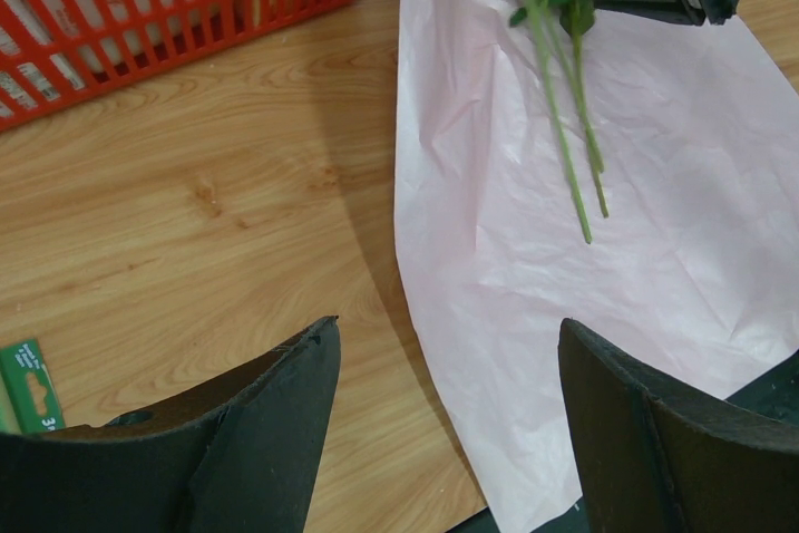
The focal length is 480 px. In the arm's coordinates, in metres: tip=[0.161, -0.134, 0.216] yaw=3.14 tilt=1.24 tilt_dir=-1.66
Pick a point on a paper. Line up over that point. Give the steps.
Paper: at (737, 243)
Going straight down, the gripper lands at: (376, 390)
Gap right in the image ≈ 0.336 m
Gap up in the image ≈ 0.146 m
Image right, in the arm's axes = (cos(yaw), sin(yaw)) = (cos(3.14), sin(3.14)) = (-1.000, 0.002)
Image up, in the arm's axes = (-sin(yaw), cos(yaw)) = (-0.002, -1.000)
Move = gap right · image right + gap up · image up = 0.336 · (-1.000, 0.002) + 0.146 · (-0.002, -1.000) = (-0.336, -0.145) m
Target = tip + move = (0.161, -0.134) + (-0.336, -0.145) = (-0.175, -0.279) m
Length of the move = √((-0.336)² + (-0.145)²) = 0.366 m
Lined up already (within 0.02 m)? 0.366 ≥ 0.02, so no
